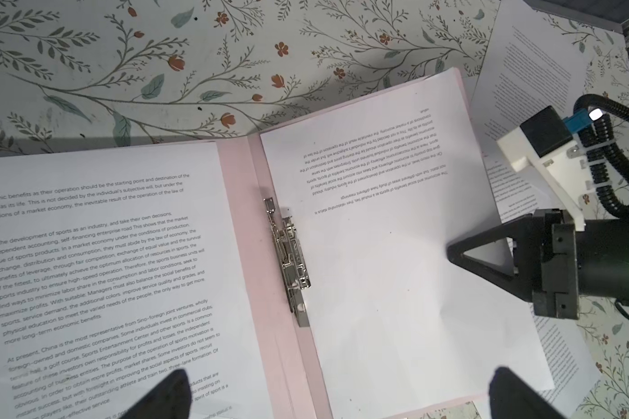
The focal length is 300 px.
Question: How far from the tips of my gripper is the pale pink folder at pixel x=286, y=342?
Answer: ~239 mm

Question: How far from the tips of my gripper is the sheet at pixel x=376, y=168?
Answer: ~232 mm

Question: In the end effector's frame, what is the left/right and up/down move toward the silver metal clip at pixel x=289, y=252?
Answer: left 48 mm, then down 88 mm

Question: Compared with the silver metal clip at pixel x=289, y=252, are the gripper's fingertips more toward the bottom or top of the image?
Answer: bottom

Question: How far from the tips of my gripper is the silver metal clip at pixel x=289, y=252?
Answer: ~227 mm

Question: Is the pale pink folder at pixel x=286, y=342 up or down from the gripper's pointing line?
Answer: down

